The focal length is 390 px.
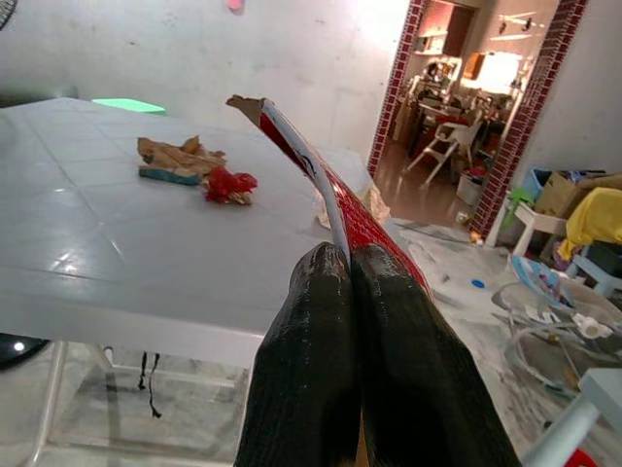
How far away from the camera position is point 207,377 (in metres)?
1.156

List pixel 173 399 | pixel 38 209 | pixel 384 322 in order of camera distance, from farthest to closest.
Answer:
pixel 173 399 → pixel 38 209 → pixel 384 322

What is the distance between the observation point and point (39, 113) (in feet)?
2.733

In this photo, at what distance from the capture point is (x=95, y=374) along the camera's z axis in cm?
109.9

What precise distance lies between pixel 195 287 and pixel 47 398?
2.064 feet

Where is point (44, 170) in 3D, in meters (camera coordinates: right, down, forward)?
(-0.358, -0.080, 0.535)

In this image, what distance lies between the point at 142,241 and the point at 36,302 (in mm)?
123

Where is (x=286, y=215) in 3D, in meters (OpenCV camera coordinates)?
(-0.032, -0.020, 0.554)

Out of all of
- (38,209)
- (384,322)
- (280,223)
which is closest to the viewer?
(384,322)

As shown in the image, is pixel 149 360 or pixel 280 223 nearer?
pixel 280 223

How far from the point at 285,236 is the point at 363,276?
41.5 centimetres

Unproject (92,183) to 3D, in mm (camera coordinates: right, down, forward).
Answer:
(-288, -62, 527)

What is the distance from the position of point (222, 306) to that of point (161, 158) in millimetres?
362

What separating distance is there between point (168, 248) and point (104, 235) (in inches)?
2.63

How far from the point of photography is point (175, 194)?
0.547 m

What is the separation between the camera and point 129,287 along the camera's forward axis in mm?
337

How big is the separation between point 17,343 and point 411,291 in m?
1.369

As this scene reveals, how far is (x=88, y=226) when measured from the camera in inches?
16.54

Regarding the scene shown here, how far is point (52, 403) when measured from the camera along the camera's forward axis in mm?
762

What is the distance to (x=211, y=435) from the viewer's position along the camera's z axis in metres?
1.002

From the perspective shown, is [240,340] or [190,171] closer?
[240,340]

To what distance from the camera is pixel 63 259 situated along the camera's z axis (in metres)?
0.357
